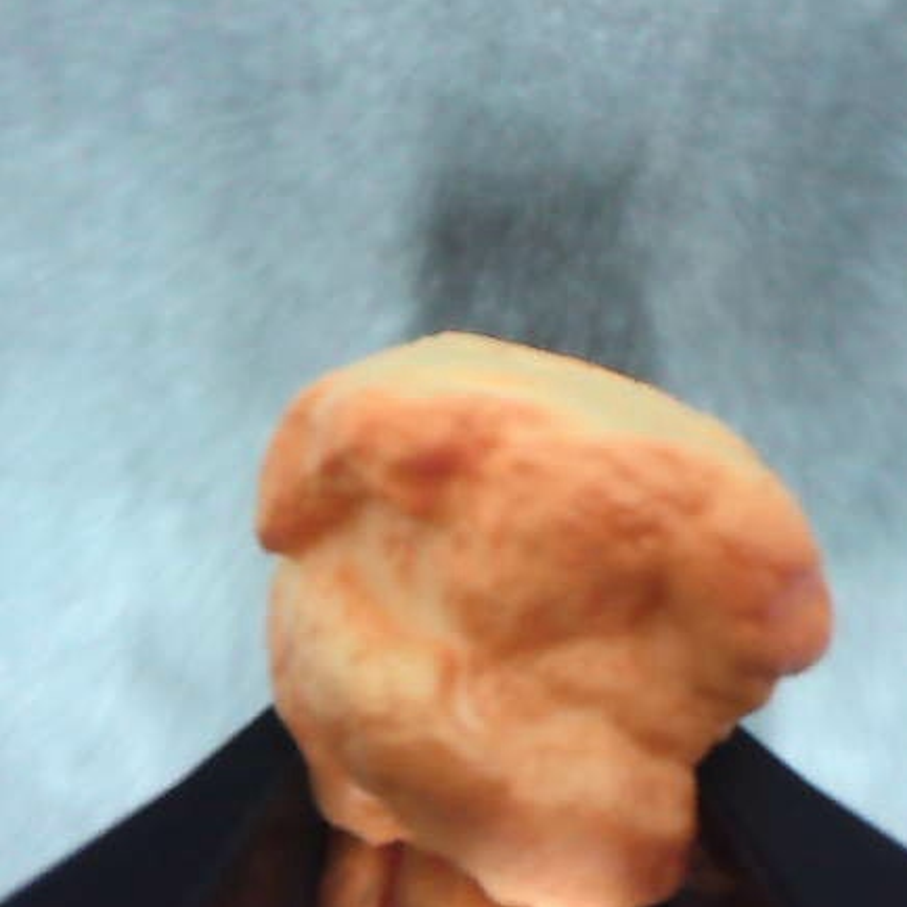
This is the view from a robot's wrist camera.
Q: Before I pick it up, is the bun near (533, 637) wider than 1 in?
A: Yep.
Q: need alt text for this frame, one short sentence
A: A lumpy golden-brown bread item between dark gripper jaws, over a blurry blue-grey surface.
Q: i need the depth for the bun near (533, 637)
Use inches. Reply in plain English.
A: That's 3.0 in.
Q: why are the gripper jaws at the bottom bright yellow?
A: They aren't yellow, the parts at the bottom corners are black.
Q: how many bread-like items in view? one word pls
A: One
